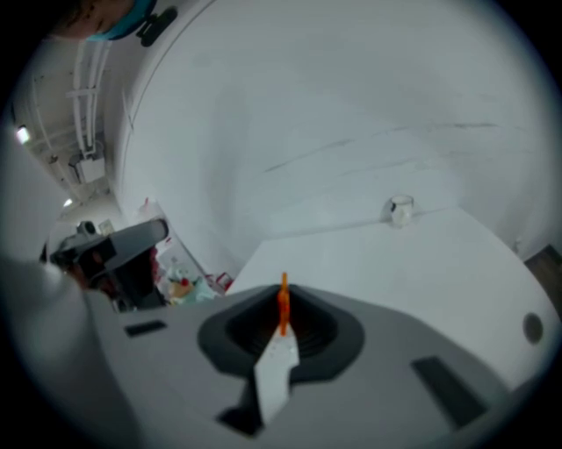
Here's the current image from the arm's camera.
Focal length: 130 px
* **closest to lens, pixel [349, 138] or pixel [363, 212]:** Pixel [349, 138]
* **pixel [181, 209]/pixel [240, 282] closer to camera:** Pixel [240, 282]
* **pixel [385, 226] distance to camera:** 38.5 cm
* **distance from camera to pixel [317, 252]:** 42.5 cm
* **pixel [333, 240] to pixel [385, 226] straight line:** 19.1 cm
